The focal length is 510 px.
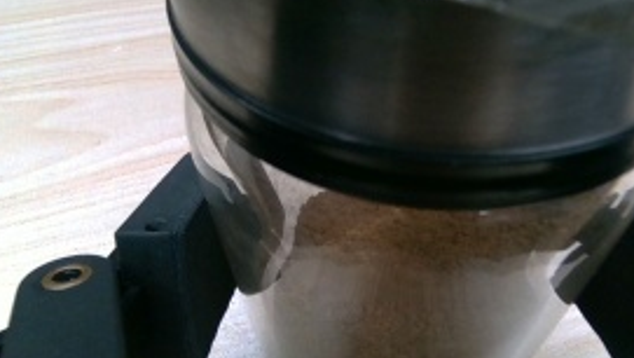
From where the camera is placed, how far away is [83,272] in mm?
70

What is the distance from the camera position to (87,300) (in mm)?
64

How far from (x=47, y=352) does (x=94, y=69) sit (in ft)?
0.532

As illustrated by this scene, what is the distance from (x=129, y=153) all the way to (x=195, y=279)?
4.13 inches

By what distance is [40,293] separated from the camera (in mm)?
66

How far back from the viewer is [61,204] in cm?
15.9

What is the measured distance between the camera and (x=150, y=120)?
0.587 feet

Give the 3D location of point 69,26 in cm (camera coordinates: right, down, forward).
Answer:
(-10.3, -6.4, 21.4)

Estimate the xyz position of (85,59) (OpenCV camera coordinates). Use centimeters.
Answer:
(-9.0, -4.7, 20.0)

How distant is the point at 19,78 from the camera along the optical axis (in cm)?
19.6

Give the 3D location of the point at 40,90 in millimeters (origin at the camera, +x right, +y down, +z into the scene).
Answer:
(-101, -33, 191)

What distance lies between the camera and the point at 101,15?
21.9cm

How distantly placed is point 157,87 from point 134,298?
0.131 meters

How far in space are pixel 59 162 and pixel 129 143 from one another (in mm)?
22

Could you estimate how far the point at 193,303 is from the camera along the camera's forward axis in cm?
7.7

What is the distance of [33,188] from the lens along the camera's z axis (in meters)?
0.163
